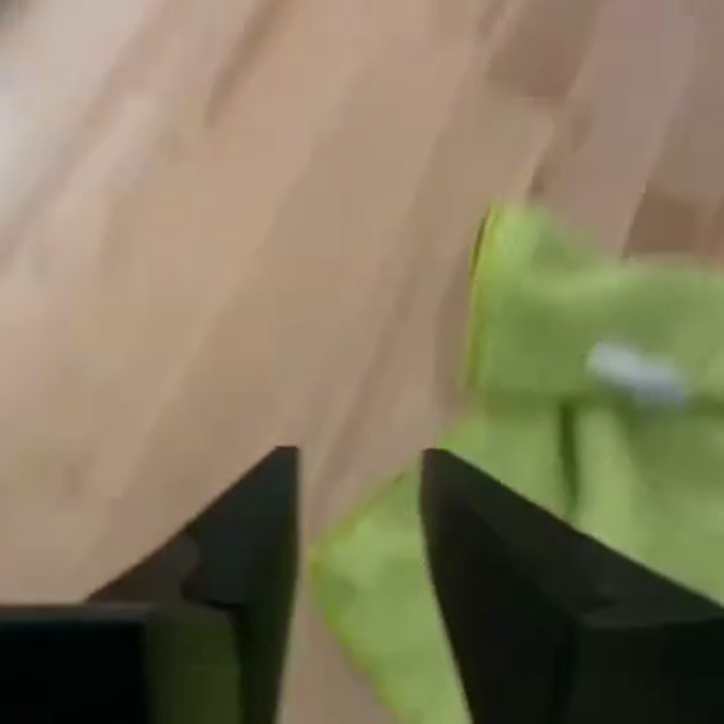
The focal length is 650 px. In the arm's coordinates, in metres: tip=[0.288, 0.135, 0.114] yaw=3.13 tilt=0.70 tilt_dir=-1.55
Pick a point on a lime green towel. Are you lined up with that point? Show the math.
Lime green towel: at (712, 413)
Going straight down, the gripper lands at: (353, 548)
Error right in the picture ≈ 0.136 m
Error up in the picture ≈ 0.047 m
Picture right, in the arm's axes = (cos(yaw), sin(yaw)) = (cos(3.13), sin(3.13)) = (-1.000, 0.012)
Picture up, in the arm's axes = (-sin(yaw), cos(yaw)) = (-0.012, -1.000)
Move = error right · picture right + error up · picture up = 0.136 · (-1.000, 0.012) + 0.047 · (-0.012, -1.000) = (-0.137, -0.045) m
New position = tip + move = (0.288, 0.135) + (-0.137, -0.045) = (0.151, 0.090) m
Length of the move = √((-0.137)² + (-0.045)²) = 0.144 m
Lined up (within 0.02 m)? 0.144 ≥ 0.02, so no
